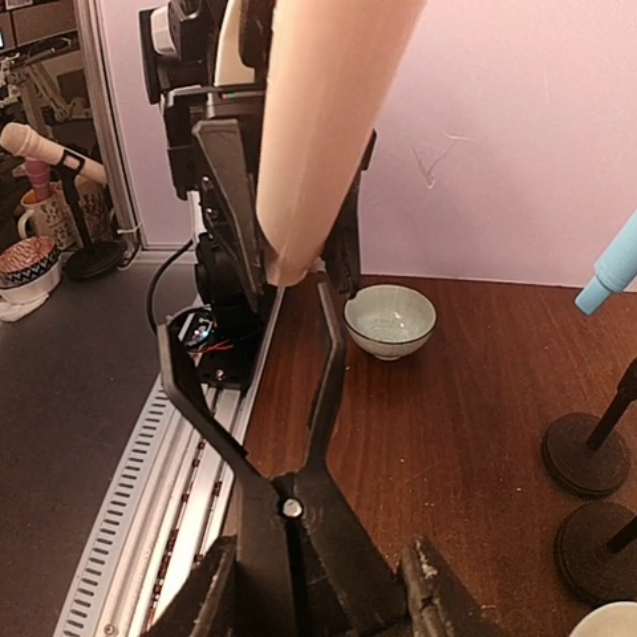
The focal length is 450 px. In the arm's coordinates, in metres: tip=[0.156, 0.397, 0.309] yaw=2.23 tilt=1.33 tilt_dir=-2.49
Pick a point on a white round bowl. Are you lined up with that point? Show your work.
White round bowl: pixel (624, 617)
Spot straight below the gripper: (321, 556)
Error right in the image ≈ 0.244 m
Error up in the image ≈ 0.005 m, ignoring height (the point only appears below the landing spot because of the viewpoint)
Image right, in the arm's axes = (cos(yaw), sin(yaw)) = (cos(2.23), sin(2.23)) = (-0.612, 0.790)
Image up, in the arm's axes = (-sin(yaw), cos(yaw)) = (-0.790, -0.612)
Move = error right × image right + error up × image up = 0.244 × (-0.612, 0.790) + 0.005 × (-0.790, -0.612) = (-0.153, 0.190) m
New position = tip + move = (0.156, 0.397) + (-0.153, 0.190) = (0.003, 0.587) m
Length of the move = √((-0.153)² + 0.190²) = 0.244 m
Lined up (within 0.02 m)? 0.244 ≥ 0.02, so no
